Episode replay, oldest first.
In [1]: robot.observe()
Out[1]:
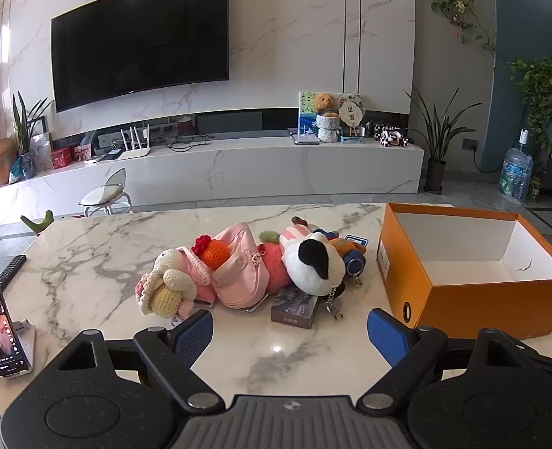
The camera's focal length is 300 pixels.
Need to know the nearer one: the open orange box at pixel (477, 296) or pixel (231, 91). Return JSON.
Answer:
{"estimate": "open orange box at pixel (477, 296)"}
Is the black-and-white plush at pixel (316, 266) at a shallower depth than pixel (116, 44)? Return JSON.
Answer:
{"estimate": true}
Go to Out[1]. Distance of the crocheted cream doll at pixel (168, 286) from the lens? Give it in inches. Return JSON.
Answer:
{"estimate_in": 14.0}
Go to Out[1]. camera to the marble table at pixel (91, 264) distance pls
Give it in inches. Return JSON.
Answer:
{"estimate_in": 20.4}
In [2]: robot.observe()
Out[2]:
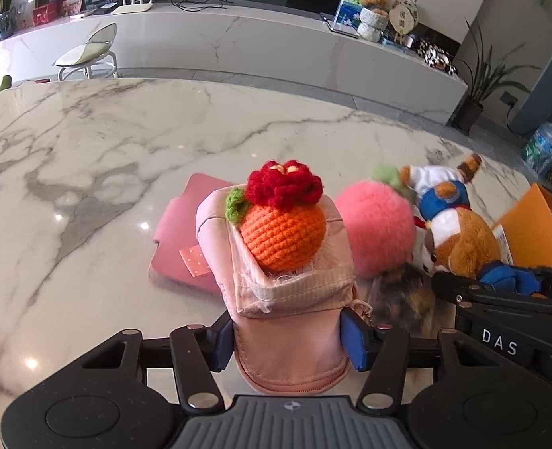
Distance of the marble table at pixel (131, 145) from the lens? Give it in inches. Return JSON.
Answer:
{"estimate_in": 11.7}
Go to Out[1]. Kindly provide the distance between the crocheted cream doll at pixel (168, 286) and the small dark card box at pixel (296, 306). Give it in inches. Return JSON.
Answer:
{"estimate_in": 6.7}
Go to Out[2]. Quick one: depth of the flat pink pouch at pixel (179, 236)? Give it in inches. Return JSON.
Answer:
{"estimate_in": 8.4}
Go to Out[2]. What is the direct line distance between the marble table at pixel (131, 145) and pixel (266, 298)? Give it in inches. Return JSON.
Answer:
{"estimate_in": 10.5}
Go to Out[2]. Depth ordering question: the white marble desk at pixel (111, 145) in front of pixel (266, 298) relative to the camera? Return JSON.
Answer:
{"estimate": false}
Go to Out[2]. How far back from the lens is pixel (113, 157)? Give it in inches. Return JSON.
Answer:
{"estimate_in": 11.1}
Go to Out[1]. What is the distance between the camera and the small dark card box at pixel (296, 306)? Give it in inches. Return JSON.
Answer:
{"estimate_in": 15.3}
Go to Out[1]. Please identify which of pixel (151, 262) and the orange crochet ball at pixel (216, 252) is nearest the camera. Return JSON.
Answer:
{"estimate": "orange crochet ball at pixel (216, 252)"}
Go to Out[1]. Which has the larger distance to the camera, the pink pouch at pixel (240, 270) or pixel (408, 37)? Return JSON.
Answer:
{"estimate": "pixel (408, 37)"}
